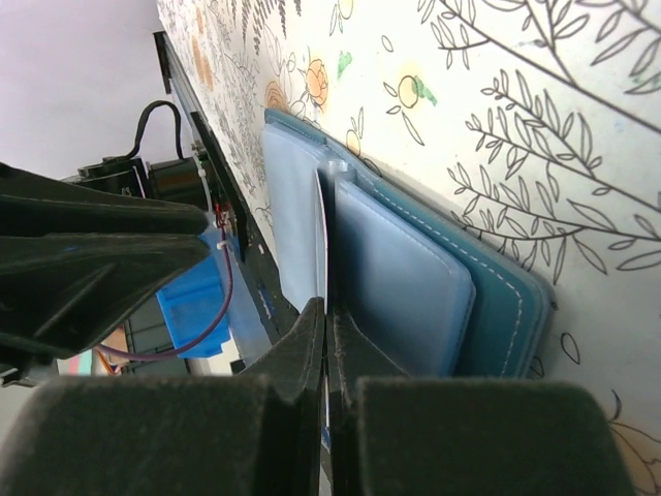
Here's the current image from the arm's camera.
Pixel (212, 205) is at a depth of 436 mm.
The distance from the camera to pixel (276, 64) is 185 mm.
Depth-wise, of pixel (45, 20) and pixel (632, 300), the nearer is pixel (632, 300).
